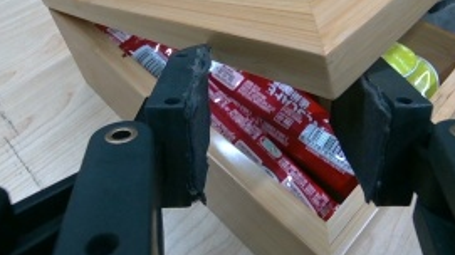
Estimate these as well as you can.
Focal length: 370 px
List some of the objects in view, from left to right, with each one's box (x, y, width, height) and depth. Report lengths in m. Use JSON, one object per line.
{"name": "red snack packet", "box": [97, 25, 76, 52], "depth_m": 0.203}
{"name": "red snack packet", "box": [208, 82, 129, 138], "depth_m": 0.191}
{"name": "red snack packet", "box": [210, 62, 148, 141], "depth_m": 0.193}

